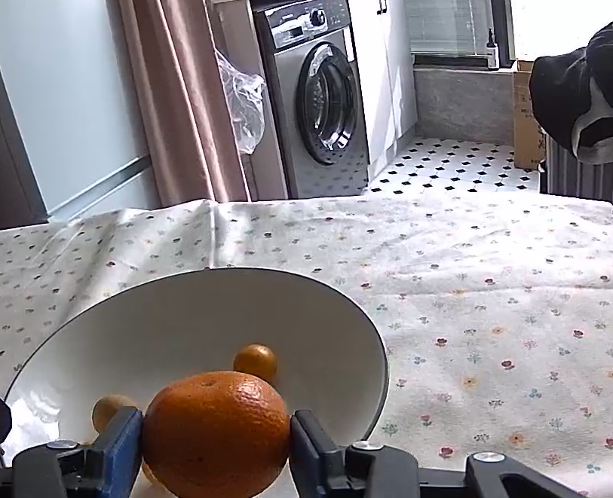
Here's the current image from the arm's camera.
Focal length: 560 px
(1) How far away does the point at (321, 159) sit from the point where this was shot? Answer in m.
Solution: 1.972
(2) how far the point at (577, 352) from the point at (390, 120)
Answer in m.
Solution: 2.333
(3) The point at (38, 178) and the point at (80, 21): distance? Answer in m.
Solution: 0.357
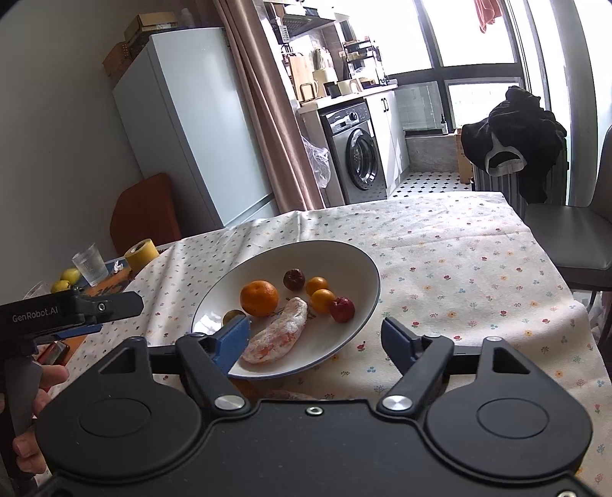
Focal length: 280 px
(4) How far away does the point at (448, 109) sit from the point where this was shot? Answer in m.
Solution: 2.246
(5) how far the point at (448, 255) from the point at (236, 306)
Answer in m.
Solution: 0.269
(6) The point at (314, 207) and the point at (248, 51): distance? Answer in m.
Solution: 0.862
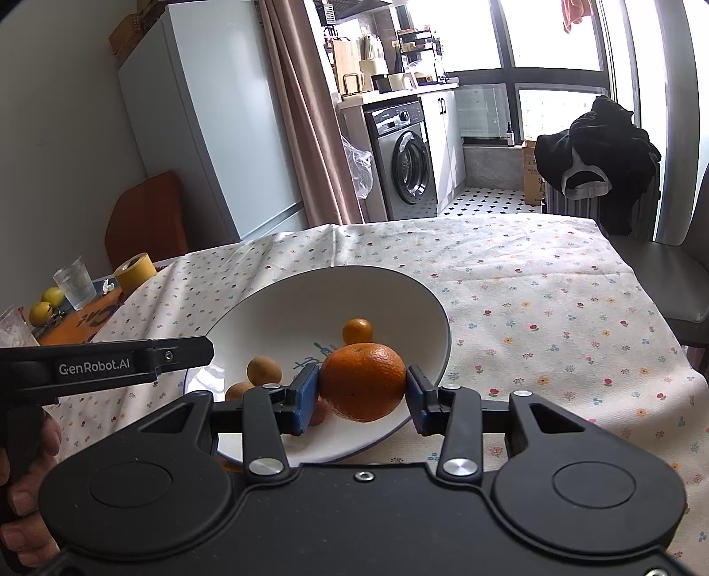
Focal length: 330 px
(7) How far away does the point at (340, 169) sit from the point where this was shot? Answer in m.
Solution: 1.291
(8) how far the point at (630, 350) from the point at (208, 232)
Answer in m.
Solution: 1.203
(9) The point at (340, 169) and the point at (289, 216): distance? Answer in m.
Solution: 0.299
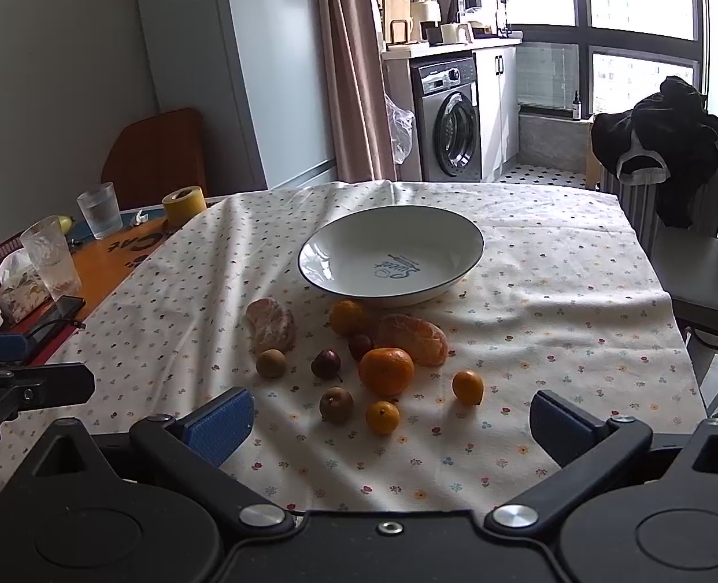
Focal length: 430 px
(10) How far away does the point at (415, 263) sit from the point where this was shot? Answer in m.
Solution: 0.504
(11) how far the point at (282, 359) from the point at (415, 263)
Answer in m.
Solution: 0.204
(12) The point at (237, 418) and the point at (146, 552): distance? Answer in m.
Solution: 0.078
